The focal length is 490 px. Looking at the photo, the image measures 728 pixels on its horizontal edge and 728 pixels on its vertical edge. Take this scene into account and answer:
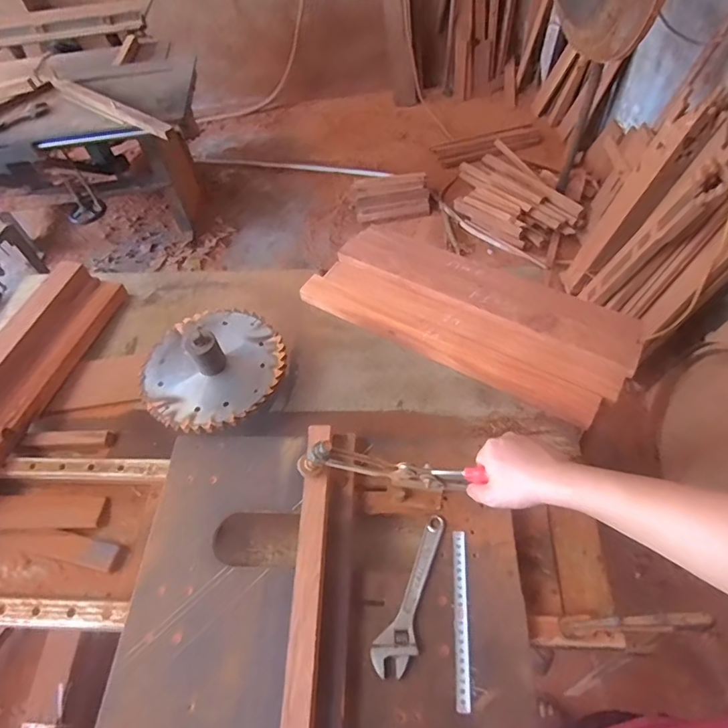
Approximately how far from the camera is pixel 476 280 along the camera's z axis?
36.80 inches

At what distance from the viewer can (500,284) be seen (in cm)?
91.3

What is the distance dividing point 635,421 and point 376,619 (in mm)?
1408

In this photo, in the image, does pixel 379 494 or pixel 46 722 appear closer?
pixel 379 494

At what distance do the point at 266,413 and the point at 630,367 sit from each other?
0.617 m

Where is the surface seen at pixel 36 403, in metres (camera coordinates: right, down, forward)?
(-0.588, 0.070, 0.875)

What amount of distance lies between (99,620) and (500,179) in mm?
2346

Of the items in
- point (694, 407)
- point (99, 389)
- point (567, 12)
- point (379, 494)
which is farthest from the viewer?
point (567, 12)

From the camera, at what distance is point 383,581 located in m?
0.644

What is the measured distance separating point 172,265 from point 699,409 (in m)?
2.182

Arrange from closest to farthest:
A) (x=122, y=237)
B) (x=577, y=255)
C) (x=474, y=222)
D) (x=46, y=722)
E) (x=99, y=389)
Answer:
(x=99, y=389) → (x=46, y=722) → (x=577, y=255) → (x=474, y=222) → (x=122, y=237)

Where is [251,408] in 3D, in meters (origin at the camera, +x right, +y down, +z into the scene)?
(-0.178, 0.070, 0.772)

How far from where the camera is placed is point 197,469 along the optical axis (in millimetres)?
738

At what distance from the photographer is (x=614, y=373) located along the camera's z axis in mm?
803

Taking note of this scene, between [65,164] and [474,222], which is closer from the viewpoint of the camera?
[65,164]

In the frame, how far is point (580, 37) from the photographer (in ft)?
5.481

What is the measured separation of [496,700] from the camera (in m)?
0.556

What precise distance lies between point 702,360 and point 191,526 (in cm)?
141.1

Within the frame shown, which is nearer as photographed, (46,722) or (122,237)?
(46,722)

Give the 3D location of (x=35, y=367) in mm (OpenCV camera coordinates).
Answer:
(-613, 7, 911)

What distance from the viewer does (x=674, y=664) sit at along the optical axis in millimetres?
1285

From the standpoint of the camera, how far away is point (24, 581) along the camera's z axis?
28.50 inches

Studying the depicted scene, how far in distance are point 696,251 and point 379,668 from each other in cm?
142.2
